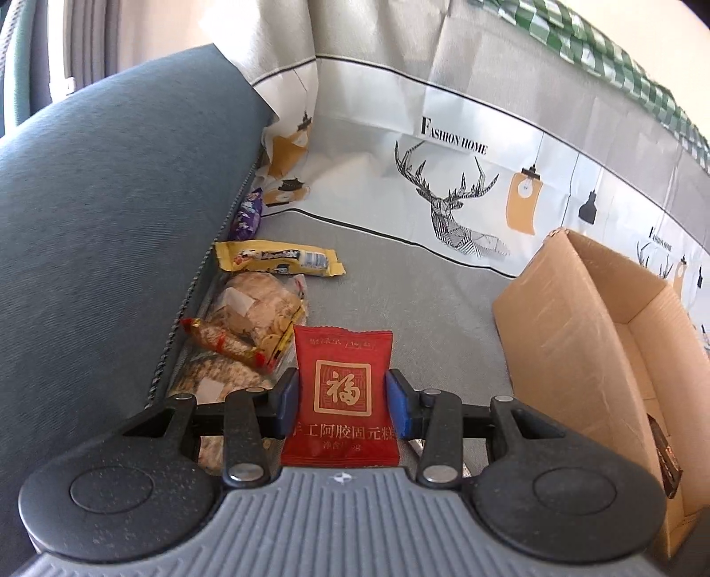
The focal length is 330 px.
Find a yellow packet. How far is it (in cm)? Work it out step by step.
Pixel: (274, 257)
Endpoints: (279, 273), (280, 242)
Size in the image = √((280 − 279)² + (273 − 242)²) = 31 px
Actual size ≈ 2.9 cm
Distance = focal length × actual size ÷ size in the image = 330 × 2.9 ÷ 31 = 30.9 cm
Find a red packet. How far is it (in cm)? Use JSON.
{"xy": [344, 425], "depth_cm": 14.6}
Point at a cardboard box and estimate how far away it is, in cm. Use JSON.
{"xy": [602, 347], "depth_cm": 19.0}
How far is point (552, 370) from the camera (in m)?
0.243
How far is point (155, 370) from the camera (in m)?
0.184
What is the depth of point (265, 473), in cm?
6.0
